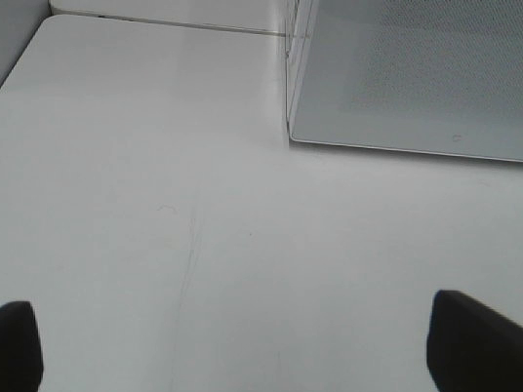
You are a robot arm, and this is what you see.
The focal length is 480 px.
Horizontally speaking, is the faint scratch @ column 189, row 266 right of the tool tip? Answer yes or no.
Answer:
no
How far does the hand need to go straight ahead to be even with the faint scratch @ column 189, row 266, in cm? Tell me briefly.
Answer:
Something like 28.2 cm.
